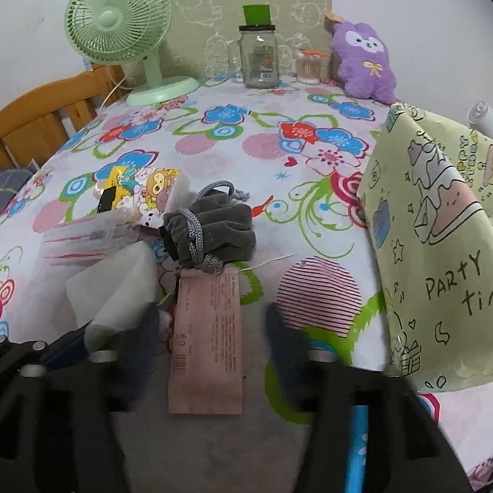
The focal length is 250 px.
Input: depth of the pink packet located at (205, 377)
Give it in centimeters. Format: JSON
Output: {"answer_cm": 13}
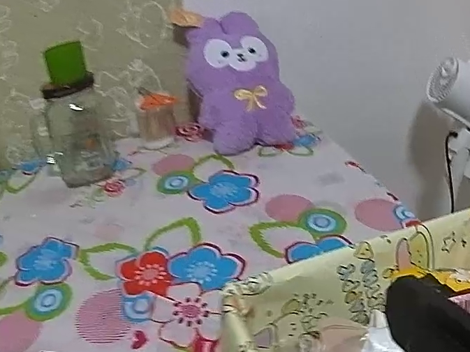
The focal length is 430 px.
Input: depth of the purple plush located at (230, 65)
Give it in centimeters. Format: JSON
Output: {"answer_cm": 56}
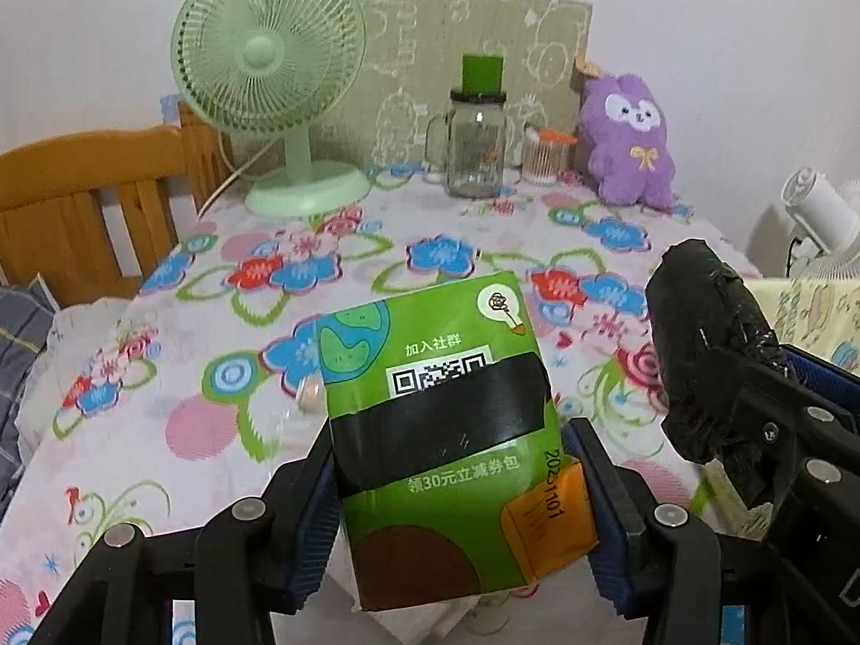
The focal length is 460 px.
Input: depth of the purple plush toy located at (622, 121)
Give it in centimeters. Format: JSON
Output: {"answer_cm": 58}
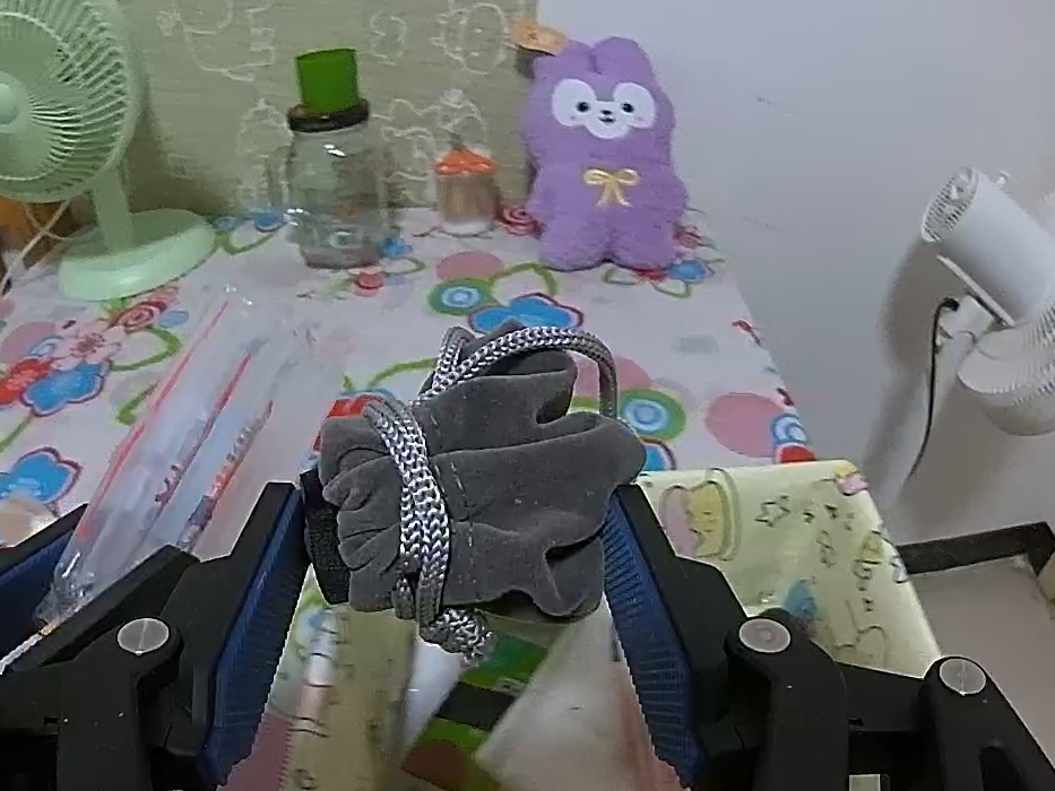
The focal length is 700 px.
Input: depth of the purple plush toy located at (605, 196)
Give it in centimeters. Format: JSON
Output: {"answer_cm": 56}
